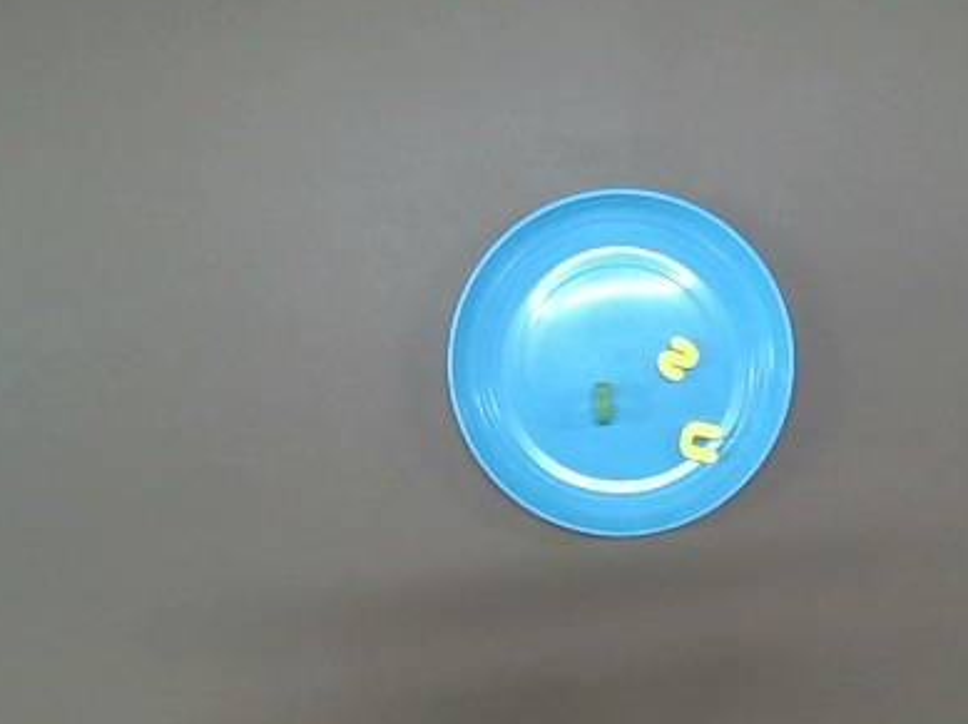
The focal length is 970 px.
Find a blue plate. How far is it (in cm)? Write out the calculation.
Pixel: (620, 349)
Opposite edges: (620, 190), (620, 536)
Size in the image = 536 - 190 = 346 px
Physical size ~ 19.9 cm
Distance from the camera = focal length * physical size / size in the image = 970 * 19.9 / 346 = 55.8 cm
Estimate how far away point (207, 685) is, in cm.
59.1
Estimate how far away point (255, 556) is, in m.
0.584
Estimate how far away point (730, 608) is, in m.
0.595
